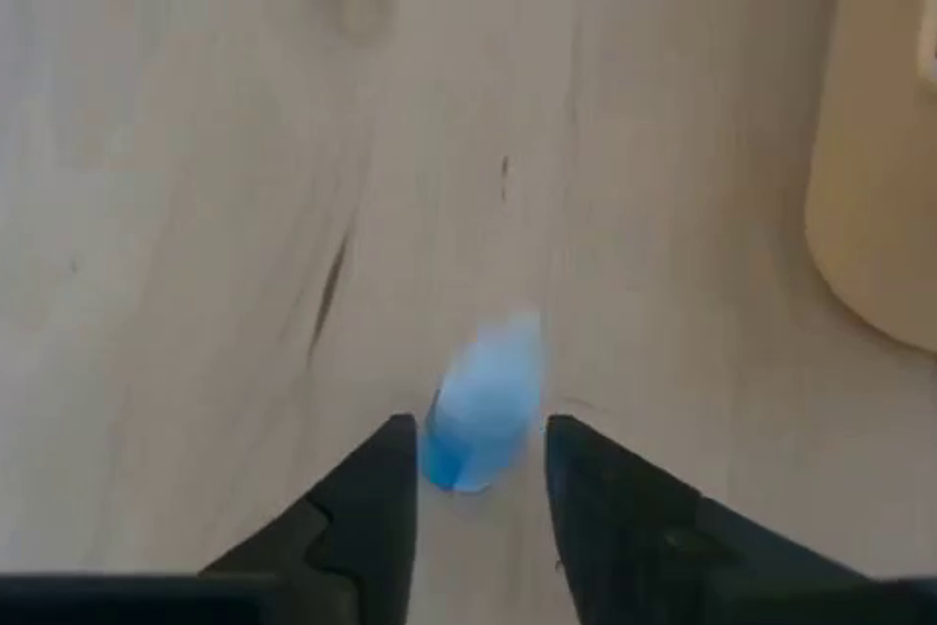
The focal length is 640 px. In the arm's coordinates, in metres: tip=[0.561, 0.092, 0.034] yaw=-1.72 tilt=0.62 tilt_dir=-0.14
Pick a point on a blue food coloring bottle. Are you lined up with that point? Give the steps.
Blue food coloring bottle: pixel (480, 413)
Spot straight below the gripper: (469, 463)
Gap right in the image ~ 0.003 m
Gap up in the image ~ 0.009 m
Image right, in the arm's axes = (cos(yaw), sin(yaw)) = (cos(-1.72), sin(-1.72)) = (-0.149, -0.989)
Image up, in the arm's axes = (-sin(yaw), cos(yaw)) = (0.989, -0.149)
Move = gap right * image right + gap up * image up = 0.003 * (-0.149, -0.989) + 0.009 * (0.989, -0.149) = (0.008, -0.004) m
Target = tip + move = (0.561, 0.092) + (0.008, -0.004) = (0.569, 0.088) m
Length of the move = sqrt(0.008**2 + (-0.004)**2) = 0.009 m
Lined up (within 0.02 m)? 0.009 < 0.02, so yes
